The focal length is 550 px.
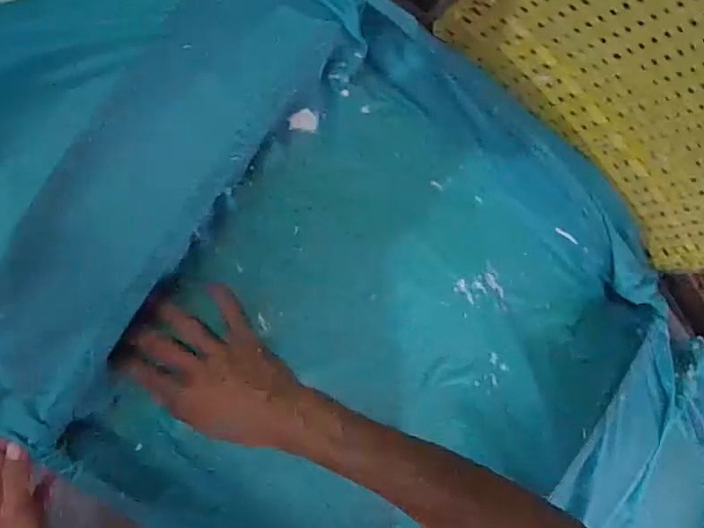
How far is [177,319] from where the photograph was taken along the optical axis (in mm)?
465

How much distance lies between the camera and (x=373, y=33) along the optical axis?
1.633 ft

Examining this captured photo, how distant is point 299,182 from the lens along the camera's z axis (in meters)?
0.53

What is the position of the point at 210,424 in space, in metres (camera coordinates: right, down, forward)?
(-0.118, 0.137, 0.444)

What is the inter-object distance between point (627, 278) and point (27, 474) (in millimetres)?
651

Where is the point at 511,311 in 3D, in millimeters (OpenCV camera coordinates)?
(182, 49, 602)

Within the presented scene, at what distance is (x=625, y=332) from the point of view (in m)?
0.60

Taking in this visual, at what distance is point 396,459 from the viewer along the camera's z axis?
0.42 metres

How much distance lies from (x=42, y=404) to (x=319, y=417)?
234mm

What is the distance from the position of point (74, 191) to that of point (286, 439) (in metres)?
0.27

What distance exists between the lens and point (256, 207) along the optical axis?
20.05 inches

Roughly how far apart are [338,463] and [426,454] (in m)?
0.07

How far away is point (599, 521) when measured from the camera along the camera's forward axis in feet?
1.98

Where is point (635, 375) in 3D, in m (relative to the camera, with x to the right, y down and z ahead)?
(0.354, 0.120, 0.596)

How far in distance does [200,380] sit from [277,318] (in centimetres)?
10.5

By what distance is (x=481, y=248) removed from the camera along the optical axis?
1.924 ft

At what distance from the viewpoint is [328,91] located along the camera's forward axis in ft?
1.66
